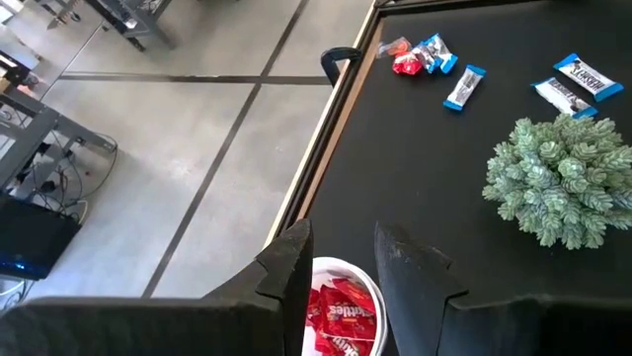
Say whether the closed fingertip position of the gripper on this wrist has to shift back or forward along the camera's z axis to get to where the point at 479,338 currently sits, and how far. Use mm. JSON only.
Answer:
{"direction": "back", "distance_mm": 59}

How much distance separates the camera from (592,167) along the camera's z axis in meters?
0.328

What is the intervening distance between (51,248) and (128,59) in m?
2.263

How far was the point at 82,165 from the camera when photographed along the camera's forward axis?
2.887m

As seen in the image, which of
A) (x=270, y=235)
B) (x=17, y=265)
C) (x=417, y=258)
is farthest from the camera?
(x=17, y=265)

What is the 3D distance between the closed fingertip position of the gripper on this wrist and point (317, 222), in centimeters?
47.3

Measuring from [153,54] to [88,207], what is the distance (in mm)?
1771

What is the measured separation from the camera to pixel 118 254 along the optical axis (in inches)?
84.30

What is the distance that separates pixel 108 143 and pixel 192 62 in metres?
1.044

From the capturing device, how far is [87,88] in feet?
12.198

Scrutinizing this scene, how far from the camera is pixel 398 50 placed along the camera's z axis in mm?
670

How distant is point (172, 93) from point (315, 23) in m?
1.426

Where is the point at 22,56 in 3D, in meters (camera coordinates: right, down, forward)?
(-4.412, -1.842, 4.724)

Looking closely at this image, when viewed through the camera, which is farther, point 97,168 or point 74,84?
point 74,84

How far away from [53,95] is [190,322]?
5413 millimetres

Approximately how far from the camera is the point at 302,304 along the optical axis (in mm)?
80

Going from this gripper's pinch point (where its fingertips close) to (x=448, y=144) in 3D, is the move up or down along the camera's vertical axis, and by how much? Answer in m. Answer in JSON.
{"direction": "up", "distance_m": 0.079}

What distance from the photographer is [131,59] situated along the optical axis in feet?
11.738

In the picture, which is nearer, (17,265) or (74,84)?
(17,265)

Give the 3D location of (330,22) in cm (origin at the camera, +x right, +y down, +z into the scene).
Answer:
(9.1, -116.4, 234.4)

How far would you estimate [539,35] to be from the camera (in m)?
0.558

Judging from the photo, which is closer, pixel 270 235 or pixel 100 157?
pixel 270 235

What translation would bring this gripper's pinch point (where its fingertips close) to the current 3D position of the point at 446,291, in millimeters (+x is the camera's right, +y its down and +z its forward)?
(15, 2, -48)

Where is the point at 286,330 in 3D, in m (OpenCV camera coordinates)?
(-0.006, 0.028, 0.060)

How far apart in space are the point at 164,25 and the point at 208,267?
10.226 feet

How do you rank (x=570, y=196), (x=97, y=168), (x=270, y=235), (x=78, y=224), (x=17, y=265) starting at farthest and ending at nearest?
(x=97, y=168) → (x=78, y=224) → (x=17, y=265) → (x=270, y=235) → (x=570, y=196)

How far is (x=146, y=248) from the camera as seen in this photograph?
6.740 feet
